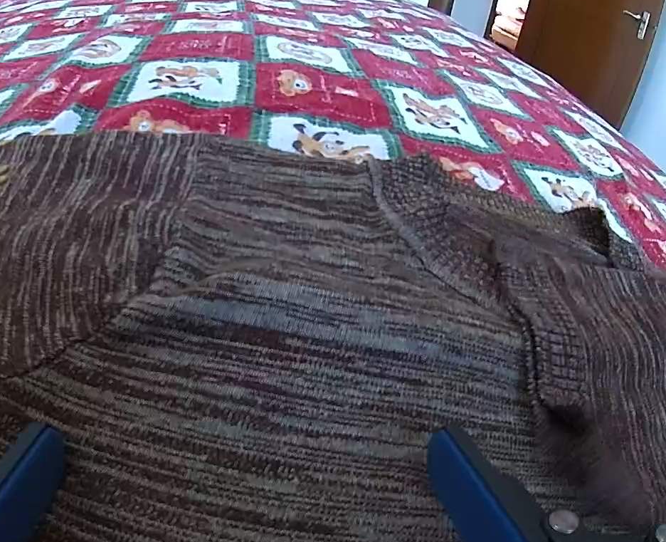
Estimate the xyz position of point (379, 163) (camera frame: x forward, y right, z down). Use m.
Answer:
(0.217, 0.025, -0.054)

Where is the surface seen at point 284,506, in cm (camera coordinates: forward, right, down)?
(9.3, -1.0, 5.6)

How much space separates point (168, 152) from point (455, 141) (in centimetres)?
21.0

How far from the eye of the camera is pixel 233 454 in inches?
3.87

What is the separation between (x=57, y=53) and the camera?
336 millimetres

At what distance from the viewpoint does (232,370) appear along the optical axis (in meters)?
0.115

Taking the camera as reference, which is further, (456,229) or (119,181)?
(456,229)

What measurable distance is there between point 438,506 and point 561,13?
2831 millimetres

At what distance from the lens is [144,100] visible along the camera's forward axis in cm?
24.8

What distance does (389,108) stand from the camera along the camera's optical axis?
1.033 feet

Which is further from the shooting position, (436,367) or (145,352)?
(436,367)

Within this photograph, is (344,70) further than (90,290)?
Yes

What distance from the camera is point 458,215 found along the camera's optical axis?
0.646ft

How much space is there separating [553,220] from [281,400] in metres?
0.209

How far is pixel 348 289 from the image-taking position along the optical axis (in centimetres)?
14.7

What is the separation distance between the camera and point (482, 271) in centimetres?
17.0

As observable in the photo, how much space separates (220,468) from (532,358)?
111 mm

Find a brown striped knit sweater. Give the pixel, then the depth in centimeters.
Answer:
[292,358], 12.2 centimeters
